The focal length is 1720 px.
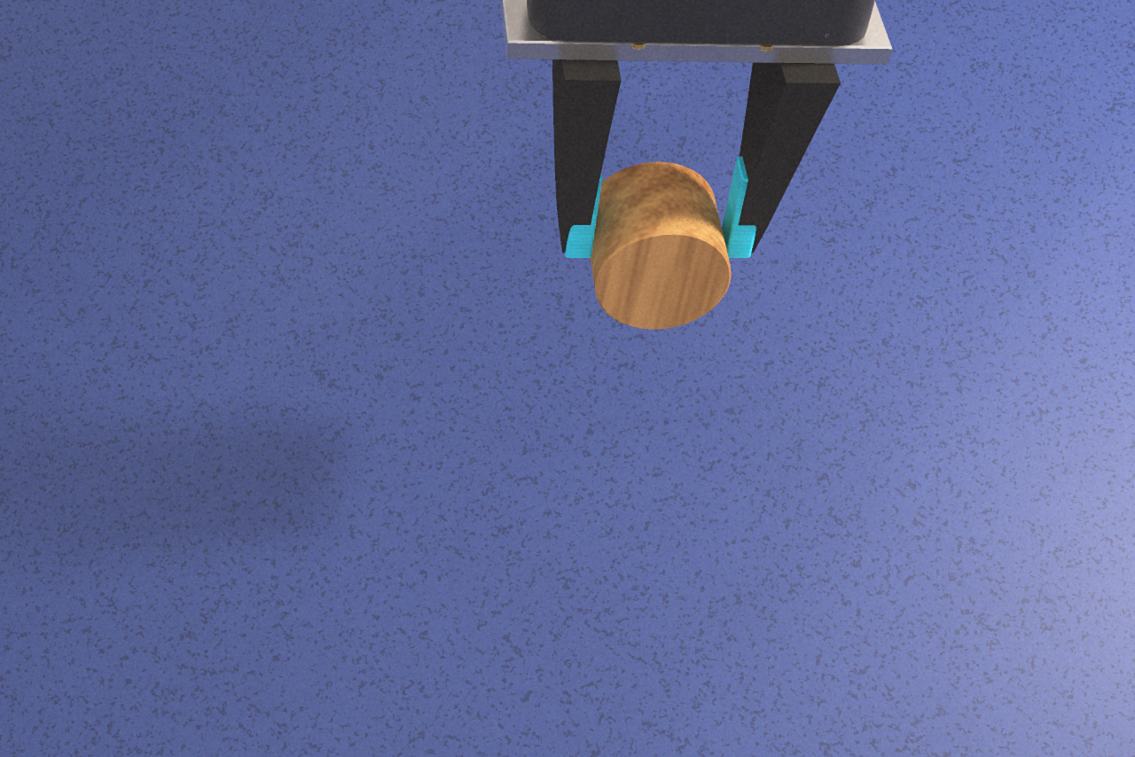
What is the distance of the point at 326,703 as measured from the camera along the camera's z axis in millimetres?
557

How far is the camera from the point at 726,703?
559 millimetres

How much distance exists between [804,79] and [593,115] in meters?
0.056

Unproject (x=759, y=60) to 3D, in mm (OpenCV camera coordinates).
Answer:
(51, -84, 455)

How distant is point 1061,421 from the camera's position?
0.613 metres

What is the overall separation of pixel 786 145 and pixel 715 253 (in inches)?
1.60

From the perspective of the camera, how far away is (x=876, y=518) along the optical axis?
0.593 meters

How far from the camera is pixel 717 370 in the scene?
2.037ft

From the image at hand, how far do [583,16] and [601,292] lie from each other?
0.319 ft

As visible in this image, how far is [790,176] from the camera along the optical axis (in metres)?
0.490

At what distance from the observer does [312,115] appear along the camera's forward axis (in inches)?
26.51

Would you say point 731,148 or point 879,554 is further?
point 731,148

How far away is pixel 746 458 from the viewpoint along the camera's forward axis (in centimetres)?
60.3

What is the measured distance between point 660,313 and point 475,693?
14.1 centimetres

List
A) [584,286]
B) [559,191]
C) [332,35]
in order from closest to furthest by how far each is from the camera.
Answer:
[559,191] → [584,286] → [332,35]

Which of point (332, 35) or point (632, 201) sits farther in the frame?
point (332, 35)

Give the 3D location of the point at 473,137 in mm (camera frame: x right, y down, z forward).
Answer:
(-37, -94, 670)
